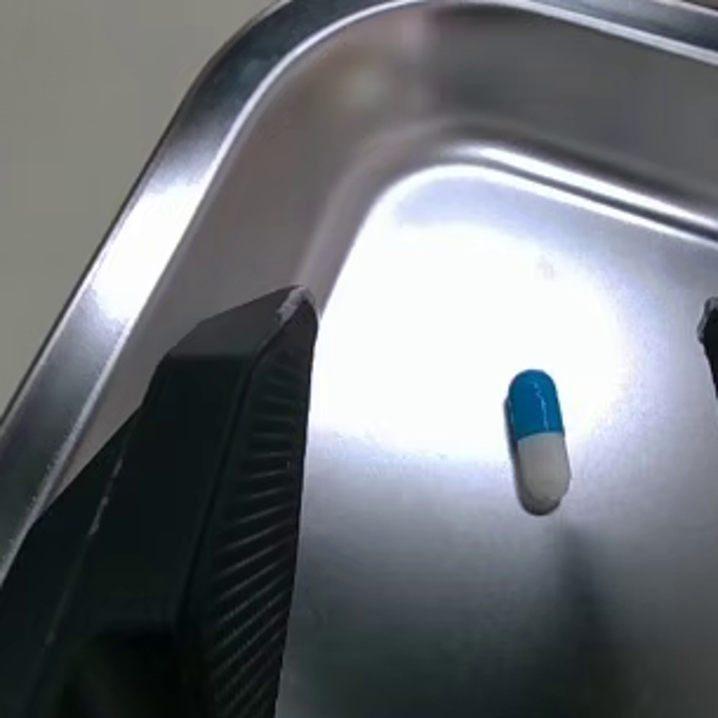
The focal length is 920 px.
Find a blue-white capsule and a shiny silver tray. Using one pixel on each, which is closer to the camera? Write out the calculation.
Blue-white capsule: pixel (537, 429), depth ≈ 13.4 cm
Shiny silver tray: pixel (512, 163), depth ≈ 15.8 cm
Comparison: 13.4 < 15.8
Closer: blue-white capsule
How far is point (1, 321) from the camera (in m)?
0.144
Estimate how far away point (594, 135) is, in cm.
15.6
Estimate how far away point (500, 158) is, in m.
0.158
